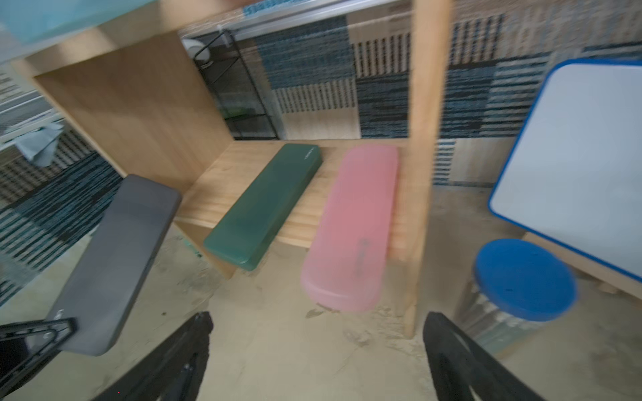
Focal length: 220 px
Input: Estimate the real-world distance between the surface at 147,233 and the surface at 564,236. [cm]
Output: Approximately 56.8 cm.
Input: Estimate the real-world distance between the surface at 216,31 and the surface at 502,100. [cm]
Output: Approximately 60.8 cm.
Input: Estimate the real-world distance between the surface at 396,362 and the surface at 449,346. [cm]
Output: Approximately 33.1 cm.
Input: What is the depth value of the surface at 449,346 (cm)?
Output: Approximately 7.8 cm.
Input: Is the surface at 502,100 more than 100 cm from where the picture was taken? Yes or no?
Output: No.
